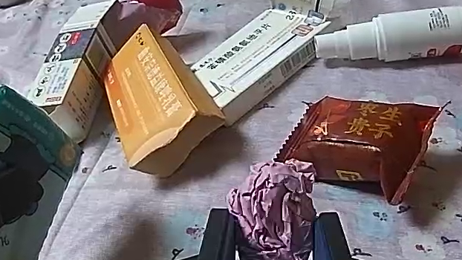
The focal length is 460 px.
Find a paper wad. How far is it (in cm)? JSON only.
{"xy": [274, 221], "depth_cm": 11.3}
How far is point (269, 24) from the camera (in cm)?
30.8
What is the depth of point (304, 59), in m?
0.286
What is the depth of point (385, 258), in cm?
17.5
